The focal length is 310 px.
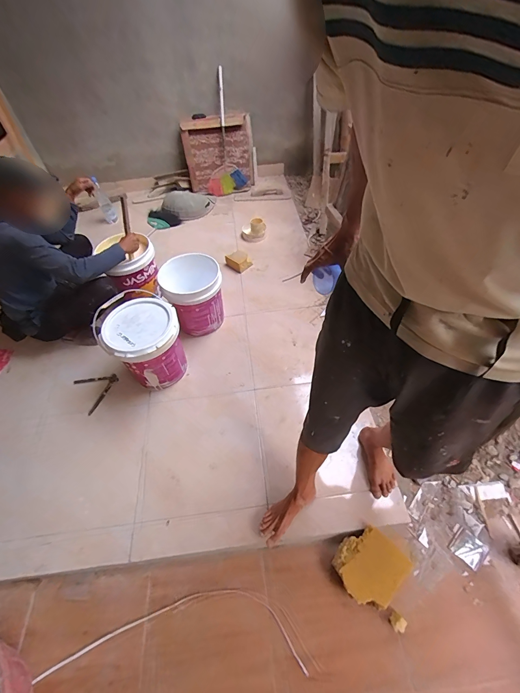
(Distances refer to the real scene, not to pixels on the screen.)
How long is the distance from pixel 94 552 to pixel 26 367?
1.055 metres

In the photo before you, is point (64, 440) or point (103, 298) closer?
point (64, 440)

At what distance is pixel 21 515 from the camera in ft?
3.822

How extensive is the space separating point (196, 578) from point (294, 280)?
158.1 cm

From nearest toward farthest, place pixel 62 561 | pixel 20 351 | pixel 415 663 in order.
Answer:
pixel 415 663 < pixel 62 561 < pixel 20 351

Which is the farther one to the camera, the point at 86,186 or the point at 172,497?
the point at 86,186

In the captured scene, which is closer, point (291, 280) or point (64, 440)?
point (64, 440)

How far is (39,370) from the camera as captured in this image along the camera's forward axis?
1.632 m

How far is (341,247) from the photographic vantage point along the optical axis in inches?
28.12

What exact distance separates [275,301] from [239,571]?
51.92 inches

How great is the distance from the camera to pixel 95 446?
4.459ft

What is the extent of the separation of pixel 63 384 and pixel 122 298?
1.876 feet

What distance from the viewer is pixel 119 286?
1.609 metres

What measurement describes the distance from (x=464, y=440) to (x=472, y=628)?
0.793 meters

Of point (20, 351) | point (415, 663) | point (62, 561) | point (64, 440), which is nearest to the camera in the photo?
point (415, 663)

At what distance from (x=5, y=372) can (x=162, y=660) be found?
4.853 ft

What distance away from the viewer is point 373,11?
209 millimetres

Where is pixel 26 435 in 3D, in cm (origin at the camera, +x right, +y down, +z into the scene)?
(-103.0, 39.3, 138.0)

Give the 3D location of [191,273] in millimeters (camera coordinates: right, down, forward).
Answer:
(-345, -367, 1580)

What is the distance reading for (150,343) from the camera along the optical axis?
4.170 ft

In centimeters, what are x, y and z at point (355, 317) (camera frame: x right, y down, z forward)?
(17.0, -5.2, 56.0)

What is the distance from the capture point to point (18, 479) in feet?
4.099

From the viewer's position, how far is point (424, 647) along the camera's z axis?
94.1 cm
